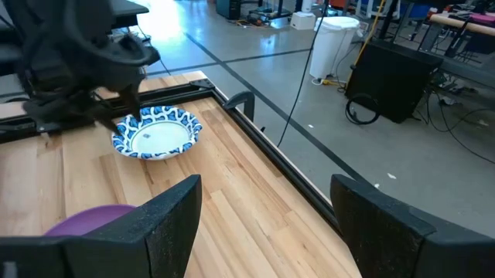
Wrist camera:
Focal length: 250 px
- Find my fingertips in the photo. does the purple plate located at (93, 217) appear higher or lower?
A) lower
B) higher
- A)
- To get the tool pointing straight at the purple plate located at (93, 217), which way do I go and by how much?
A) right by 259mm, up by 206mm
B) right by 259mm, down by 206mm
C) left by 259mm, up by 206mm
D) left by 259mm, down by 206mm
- D)
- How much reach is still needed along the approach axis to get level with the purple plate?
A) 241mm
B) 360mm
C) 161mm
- A)
